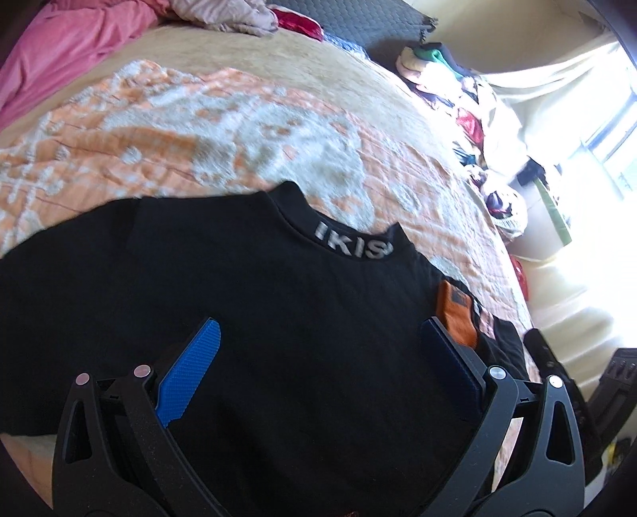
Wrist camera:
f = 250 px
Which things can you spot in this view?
I can see a black shirt, a patterned blanket, a bed, some pink fabric, a pile of clothes, pale curtains, a window and a gripper.
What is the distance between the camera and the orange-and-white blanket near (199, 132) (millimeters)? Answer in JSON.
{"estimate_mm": 216}
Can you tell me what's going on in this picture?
A gripper with two black jaws, one showing a blue pad, is held over a black shirt spread out on a bed in a bright room.
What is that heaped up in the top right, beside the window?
It's a pile of clothes in mixed colours.
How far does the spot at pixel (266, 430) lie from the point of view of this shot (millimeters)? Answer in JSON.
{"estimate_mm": 119}
